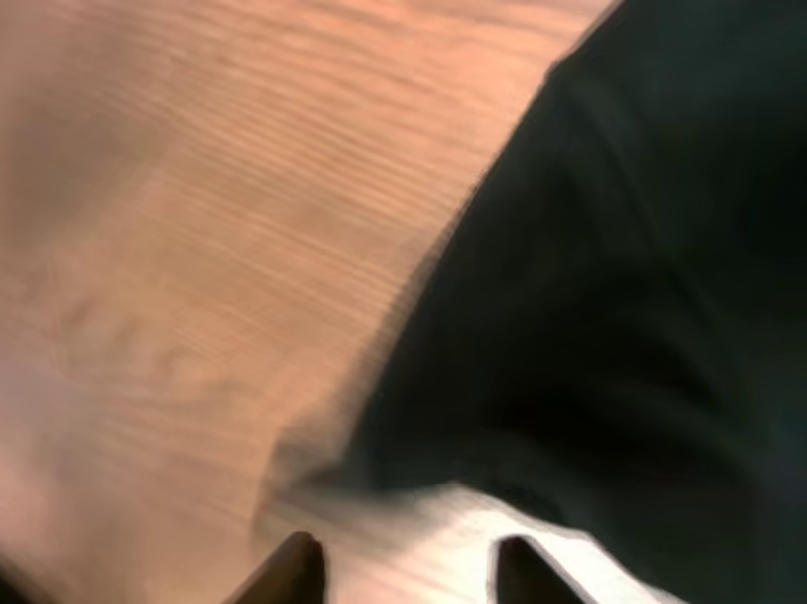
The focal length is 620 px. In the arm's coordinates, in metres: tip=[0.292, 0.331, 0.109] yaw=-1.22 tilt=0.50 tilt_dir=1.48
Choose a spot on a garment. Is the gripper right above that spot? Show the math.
Garment: pixel (708, 359)
Spot straight below the gripper: (575, 377)
Offset right in the image ≈ 0.038 m
Offset up in the image ≈ 0.011 m
Image right, in the arm's axes = (cos(yaw), sin(yaw)) = (cos(-1.22), sin(-1.22)) = (0.344, -0.939)
Image up, in the arm's axes = (-sin(yaw), cos(yaw)) = (0.939, 0.344)
Move = offset right × image right + offset up × image up = 0.038 × (0.344, -0.939) + 0.011 × (0.939, 0.344) = (0.023, -0.032) m
Target = tip + move = (0.292, 0.331) + (0.023, -0.032) = (0.315, 0.299) m
Distance to move = √(0.023² + (-0.032)²) = 0.039 m
Lined up (within 0.02 m)? 0.039 ≥ 0.02, so no
